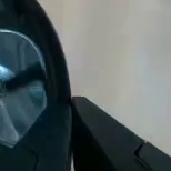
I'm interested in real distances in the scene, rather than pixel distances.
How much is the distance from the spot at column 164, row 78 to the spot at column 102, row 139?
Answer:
The vector from the spot at column 164, row 78 to the spot at column 102, row 139 has a length of 13.3 cm.
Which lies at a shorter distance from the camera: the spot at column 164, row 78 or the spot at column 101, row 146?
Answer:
Checking the spot at column 164, row 78 against the spot at column 101, row 146, the one with less depth is the spot at column 101, row 146.
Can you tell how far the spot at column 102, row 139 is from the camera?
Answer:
The spot at column 102, row 139 has a depth from the camera of 7.9 cm.
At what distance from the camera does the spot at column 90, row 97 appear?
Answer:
The camera is separated from the spot at column 90, row 97 by 20.1 cm.
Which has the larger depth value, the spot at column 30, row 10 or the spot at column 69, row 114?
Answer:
Between the spot at column 30, row 10 and the spot at column 69, row 114, the greater distance from the camera belongs to the spot at column 30, row 10.
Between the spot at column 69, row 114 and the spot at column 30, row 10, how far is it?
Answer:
Taking depth into account, the spot at column 30, row 10 and the spot at column 69, row 114 are 4.0 cm apart.
